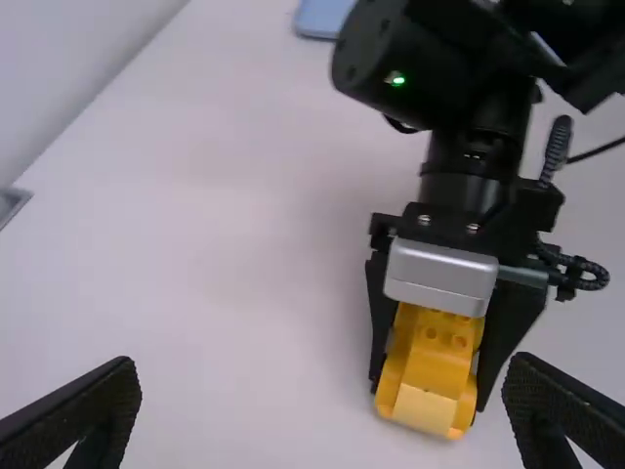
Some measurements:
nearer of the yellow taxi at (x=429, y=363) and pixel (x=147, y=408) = the yellow taxi at (x=429, y=363)
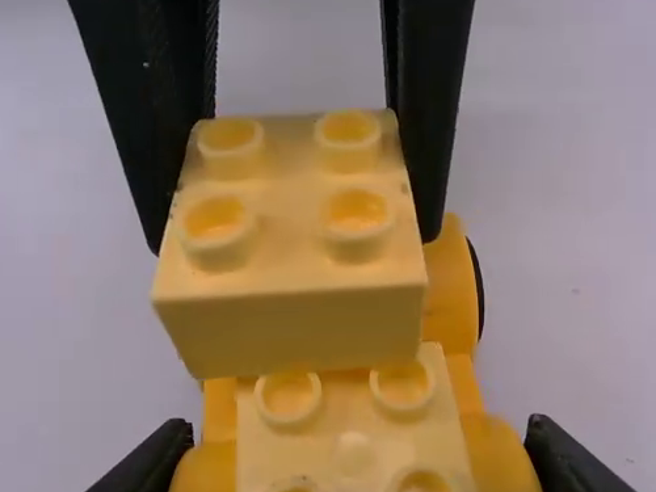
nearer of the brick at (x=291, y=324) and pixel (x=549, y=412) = the brick at (x=291, y=324)
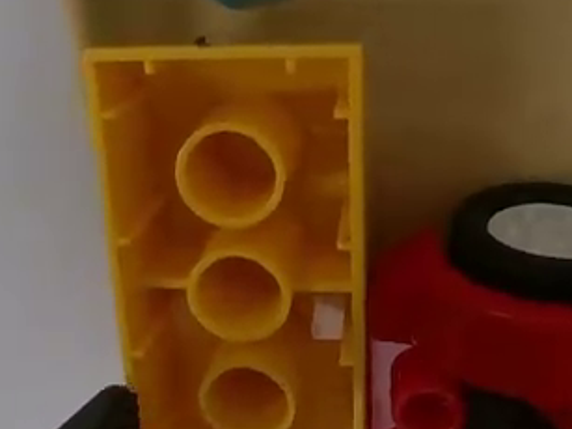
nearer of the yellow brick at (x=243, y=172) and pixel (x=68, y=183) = the yellow brick at (x=243, y=172)
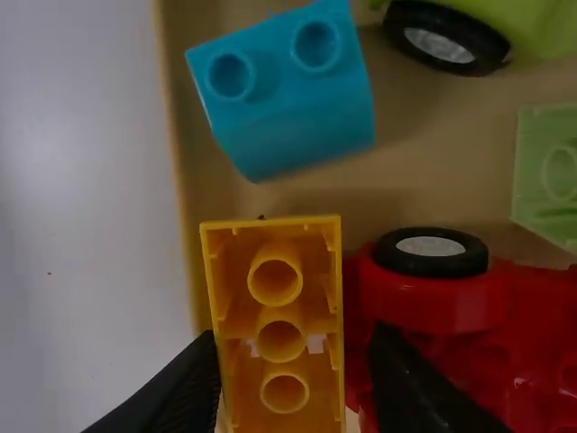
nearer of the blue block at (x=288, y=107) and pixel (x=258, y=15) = the blue block at (x=288, y=107)
